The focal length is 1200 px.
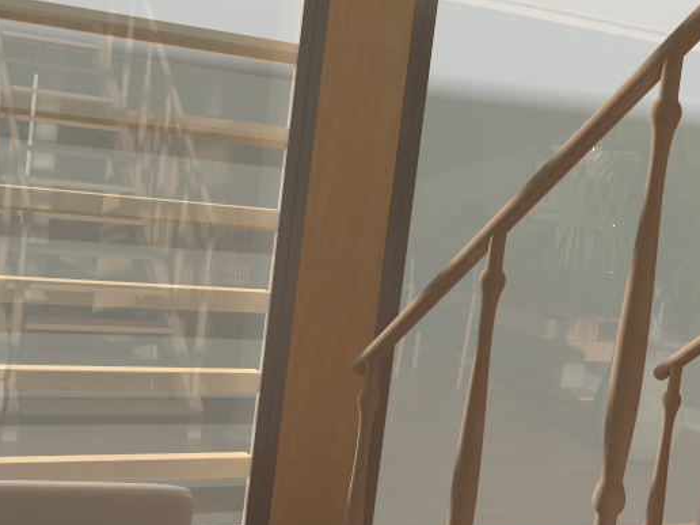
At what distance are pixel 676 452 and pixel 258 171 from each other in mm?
2517

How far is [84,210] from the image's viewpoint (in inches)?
161

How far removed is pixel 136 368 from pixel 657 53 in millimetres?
2732

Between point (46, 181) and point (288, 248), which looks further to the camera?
point (288, 248)

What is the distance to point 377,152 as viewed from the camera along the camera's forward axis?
4.59 metres

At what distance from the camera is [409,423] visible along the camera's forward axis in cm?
485

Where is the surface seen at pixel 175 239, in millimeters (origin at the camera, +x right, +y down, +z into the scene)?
(-614, -81, 4264)

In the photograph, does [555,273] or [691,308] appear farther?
[691,308]

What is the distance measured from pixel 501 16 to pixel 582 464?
199cm

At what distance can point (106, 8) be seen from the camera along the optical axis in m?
4.04

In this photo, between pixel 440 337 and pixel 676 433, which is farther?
pixel 676 433

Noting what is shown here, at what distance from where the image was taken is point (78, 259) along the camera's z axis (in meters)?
4.11

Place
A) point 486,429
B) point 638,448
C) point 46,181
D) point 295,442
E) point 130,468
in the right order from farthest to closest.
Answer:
point 638,448
point 486,429
point 295,442
point 130,468
point 46,181

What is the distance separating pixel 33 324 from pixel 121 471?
2.06 feet

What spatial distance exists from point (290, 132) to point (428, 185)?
637 millimetres

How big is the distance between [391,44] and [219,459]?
1.68 meters

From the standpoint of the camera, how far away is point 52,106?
3998mm

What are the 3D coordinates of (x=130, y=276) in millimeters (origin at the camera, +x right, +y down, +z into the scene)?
(-760, 48, 4205)

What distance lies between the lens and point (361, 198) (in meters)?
4.58

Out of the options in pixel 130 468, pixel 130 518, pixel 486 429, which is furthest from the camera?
pixel 486 429

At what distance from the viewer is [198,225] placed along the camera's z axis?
4.30 meters

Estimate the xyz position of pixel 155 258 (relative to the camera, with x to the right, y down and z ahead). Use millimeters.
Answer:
(-681, -14, 4239)

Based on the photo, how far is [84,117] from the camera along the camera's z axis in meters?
4.06
